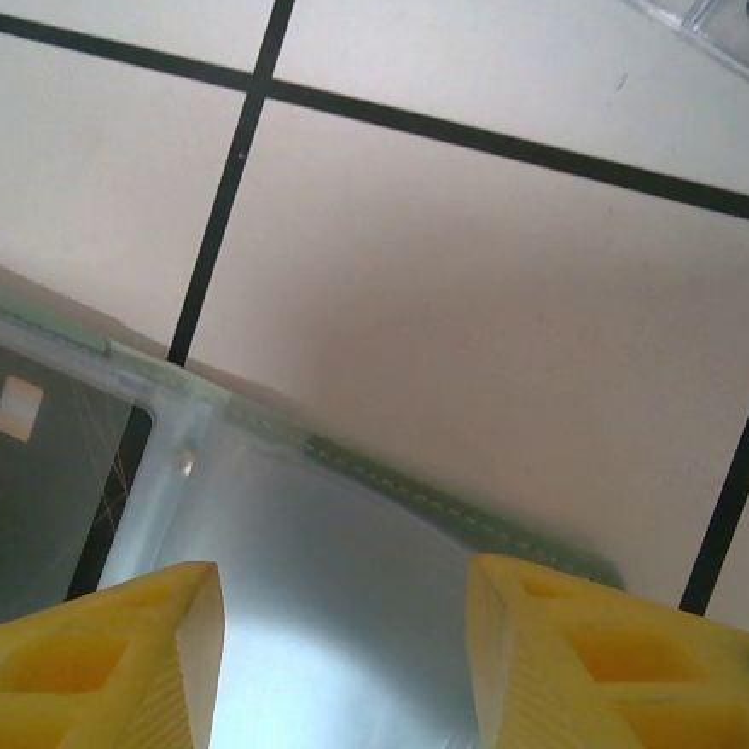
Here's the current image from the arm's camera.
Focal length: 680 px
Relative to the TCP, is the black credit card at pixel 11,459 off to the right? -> no
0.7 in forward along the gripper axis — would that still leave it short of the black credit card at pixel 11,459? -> yes
